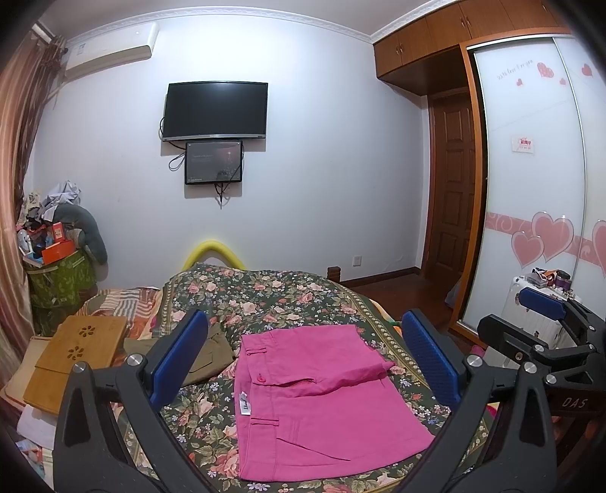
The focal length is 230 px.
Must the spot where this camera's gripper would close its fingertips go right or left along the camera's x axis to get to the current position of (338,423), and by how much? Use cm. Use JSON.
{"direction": "right", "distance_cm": 5.9}

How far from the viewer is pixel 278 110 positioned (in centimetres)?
153.8

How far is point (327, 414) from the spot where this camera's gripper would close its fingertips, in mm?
349

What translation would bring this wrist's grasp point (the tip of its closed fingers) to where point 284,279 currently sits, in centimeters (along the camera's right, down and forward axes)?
(-8.3, 11.0, 81.7)

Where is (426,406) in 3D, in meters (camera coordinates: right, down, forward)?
(0.247, 0.328, 0.340)

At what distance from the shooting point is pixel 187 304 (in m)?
0.746

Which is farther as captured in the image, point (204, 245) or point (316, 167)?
point (316, 167)

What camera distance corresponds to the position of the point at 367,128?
6.098ft

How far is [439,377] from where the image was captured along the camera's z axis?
0.070 metres

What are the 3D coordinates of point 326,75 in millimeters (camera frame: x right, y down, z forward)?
(187, -1421, 1589)

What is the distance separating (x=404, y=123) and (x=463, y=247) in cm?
136.7

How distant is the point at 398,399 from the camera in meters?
0.370

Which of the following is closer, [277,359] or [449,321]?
[277,359]

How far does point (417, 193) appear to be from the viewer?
226.1 cm

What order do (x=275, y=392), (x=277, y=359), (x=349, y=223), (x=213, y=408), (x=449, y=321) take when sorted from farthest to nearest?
(x=349, y=223) → (x=449, y=321) → (x=277, y=359) → (x=275, y=392) → (x=213, y=408)

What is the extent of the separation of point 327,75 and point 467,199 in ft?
5.509

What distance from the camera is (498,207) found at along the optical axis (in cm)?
102.1

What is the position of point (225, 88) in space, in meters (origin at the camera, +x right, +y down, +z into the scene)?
(-0.546, -1.082, 1.293)

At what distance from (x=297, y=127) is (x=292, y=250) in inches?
38.10

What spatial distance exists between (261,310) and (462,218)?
2.022 meters

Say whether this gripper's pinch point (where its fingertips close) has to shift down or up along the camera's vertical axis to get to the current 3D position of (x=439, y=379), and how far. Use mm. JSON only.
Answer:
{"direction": "down", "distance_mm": 18}

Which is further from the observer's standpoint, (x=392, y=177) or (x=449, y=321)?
(x=392, y=177)

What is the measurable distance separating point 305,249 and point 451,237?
145.7 cm

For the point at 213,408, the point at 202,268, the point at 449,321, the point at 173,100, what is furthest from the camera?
the point at 449,321

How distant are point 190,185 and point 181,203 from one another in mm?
137

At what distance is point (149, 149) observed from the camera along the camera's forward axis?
1.261 m

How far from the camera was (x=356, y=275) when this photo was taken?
2200 millimetres
